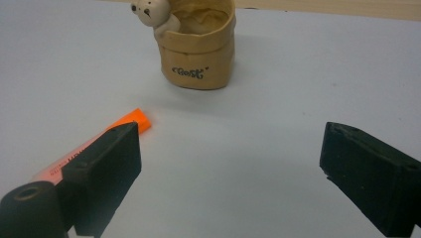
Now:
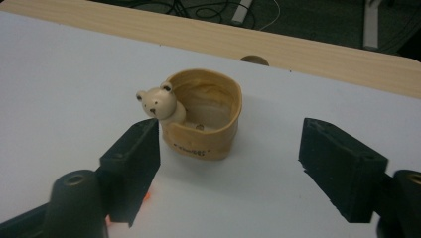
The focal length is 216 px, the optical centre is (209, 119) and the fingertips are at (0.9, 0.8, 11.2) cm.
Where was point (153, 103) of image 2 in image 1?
[146, 4]
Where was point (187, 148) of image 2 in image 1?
[185, 69]
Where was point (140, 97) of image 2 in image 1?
[134, 7]
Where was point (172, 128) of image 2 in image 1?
[167, 37]
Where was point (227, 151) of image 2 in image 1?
[227, 78]
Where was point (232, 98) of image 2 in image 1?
[226, 15]
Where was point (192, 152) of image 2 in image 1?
[190, 74]
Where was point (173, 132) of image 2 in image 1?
[169, 45]
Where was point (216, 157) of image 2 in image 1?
[216, 84]
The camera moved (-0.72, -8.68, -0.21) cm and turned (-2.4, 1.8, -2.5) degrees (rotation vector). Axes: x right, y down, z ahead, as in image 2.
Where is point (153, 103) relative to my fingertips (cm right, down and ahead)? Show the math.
Same point in image 1: (146, 4)
Lens distortion: small
With the camera's turn undone = (146, 4) rotated by (2.4, -1.8, 2.5) degrees = (142, -12)
Disparity in y = -12 - 103 = -115 px
Pixels from centre = -12 - 119 = -131 px
Depth = (focal length · move down - pixels from centre · move ahead) / disparity = (216 · (-8.68) - (-131) · (-0.21)) / (-115) = (-1874.88 - 27.51) / (-115) = -1902.39 / (-115) = 16.5 cm
Right of the camera = (x - centre x) · depth / focal length = (153 - 209) · 16.5 / 216 = -4.3 cm
Down from the camera = (y - centre y) · depth / focal length = (103 - 119) · 16.5 / 216 = -1.2 cm
Offset = (right, down, depth) - fingertips = (-4.3, -1.2, 16.5) - (0.9, 0.8, 11.2) = (-5.2, -2.0, 5.3) cm
Between the fingers? no
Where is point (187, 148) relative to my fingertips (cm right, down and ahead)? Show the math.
Same point in image 1: (185, 69)
Lens distortion: small
With the camera's turn undone = (185, 69) rotated by (2.4, -1.8, 2.5) degrees = (180, 58)
Disparity in y = 58 - 148 = -90 px
Pixels from centre = 58 - 119 = -61 px
Depth = (focal length · move down - pixels from centre · move ahead) / disparity = (216 · (-8.68) - (-61) · (-0.21)) / (-90) = (-1874.88 - 12.81) / (-90) = -1887.69 / (-90) = 21.0 cm
Right of the camera = (x - centre x) · depth / focal length = (187 - 209) · 21.0 / 216 = -2.1 cm
Down from the camera = (y - centre y) · depth / focal length = (148 - 119) · 21.0 / 216 = 2.8 cm
Offset = (right, down, depth) - fingertips = (-2.1, 2.8, 21.0) - (0.9, 0.8, 11.2) = (-3.0, 2.0, 9.8) cm
Between the fingers? no
